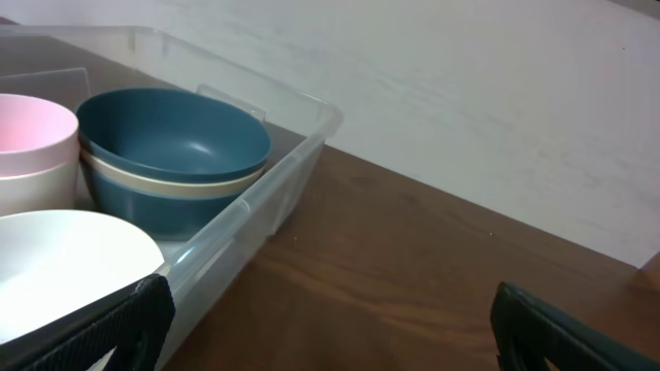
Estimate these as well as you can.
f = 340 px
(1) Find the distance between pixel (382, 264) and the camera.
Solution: 38.8 cm
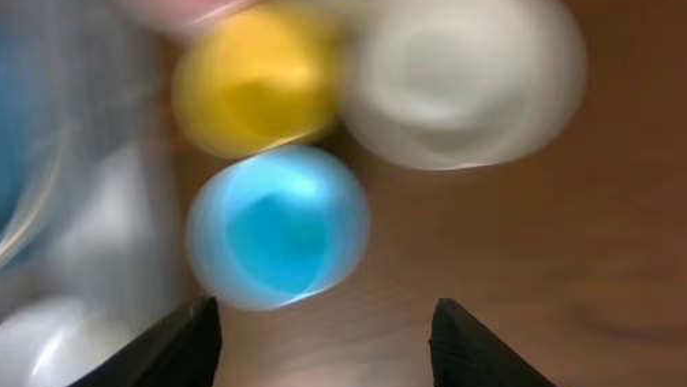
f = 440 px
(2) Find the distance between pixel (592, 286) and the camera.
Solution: 29.2 cm
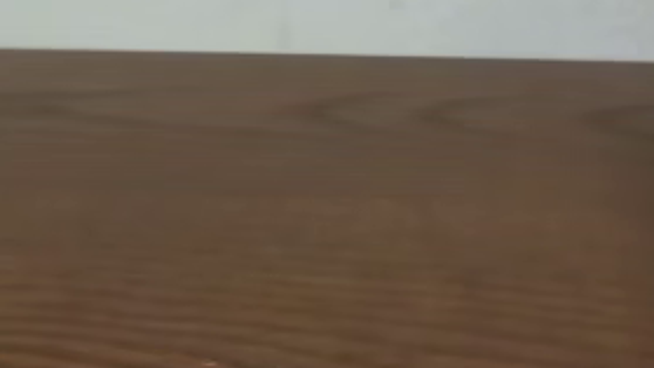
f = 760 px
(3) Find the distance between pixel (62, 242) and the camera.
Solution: 40.5 cm
